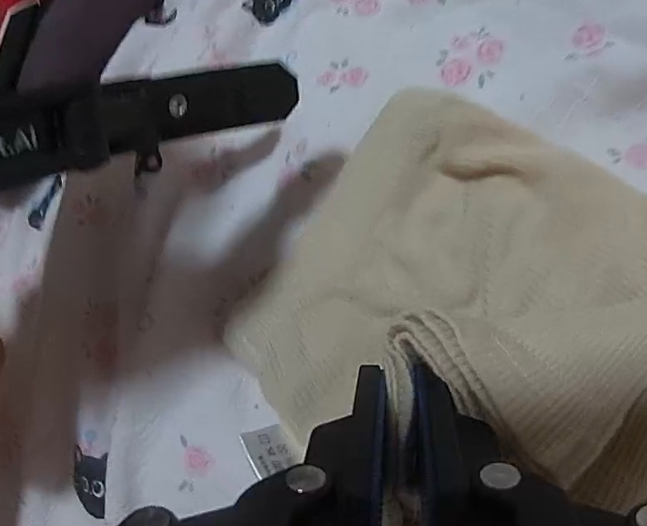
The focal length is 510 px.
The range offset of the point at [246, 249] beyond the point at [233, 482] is 0.043 m.
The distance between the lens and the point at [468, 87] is 0.175 m.
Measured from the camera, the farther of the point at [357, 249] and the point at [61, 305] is the point at [61, 305].
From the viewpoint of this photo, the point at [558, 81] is 0.153 m away.
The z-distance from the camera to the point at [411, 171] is 0.154 m.
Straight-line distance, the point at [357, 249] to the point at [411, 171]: 0.029 m.
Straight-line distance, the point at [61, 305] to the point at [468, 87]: 0.191 m.
